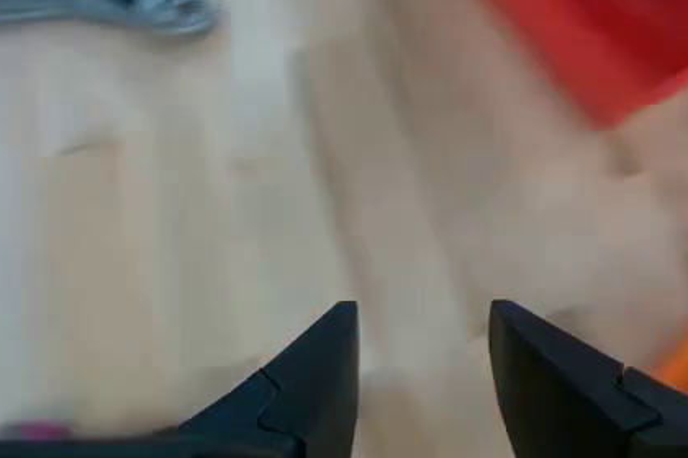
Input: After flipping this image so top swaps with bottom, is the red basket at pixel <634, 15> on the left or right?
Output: right
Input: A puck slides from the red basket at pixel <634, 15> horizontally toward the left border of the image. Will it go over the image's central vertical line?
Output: yes
